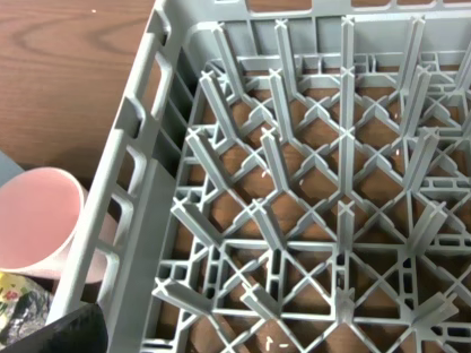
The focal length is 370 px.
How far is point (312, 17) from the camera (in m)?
0.339
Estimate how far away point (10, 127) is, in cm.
40.5
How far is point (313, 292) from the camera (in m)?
0.279
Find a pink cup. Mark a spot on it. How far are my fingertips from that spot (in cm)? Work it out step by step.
Where the fingertips would meet: at (291, 334), depth ≈ 9.5 cm
Pink cup: at (33, 208), depth ≈ 25.4 cm
Forward = object depth - fingertip depth = 25.4 - 9.5 = 15.9 cm
Right of the fingertips ≈ -18.0 cm
Down from the fingertips ≈ -2.8 cm
Total distance = √(forward² + right² + down²) = √(15.9² + (-18.0)² + (-2.8)²) = 24.2 cm
